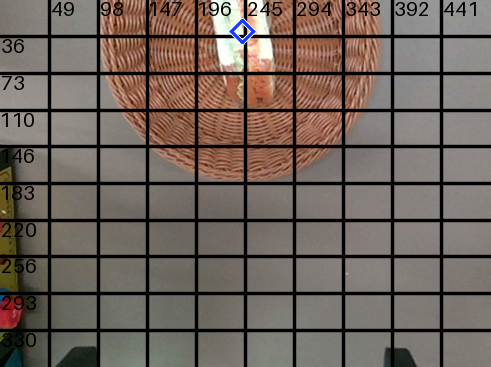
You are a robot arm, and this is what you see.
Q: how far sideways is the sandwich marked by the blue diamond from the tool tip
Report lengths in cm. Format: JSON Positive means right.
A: {"right_cm": -2.2}
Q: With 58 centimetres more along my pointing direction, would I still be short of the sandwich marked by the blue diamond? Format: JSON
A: {"estimate": false}
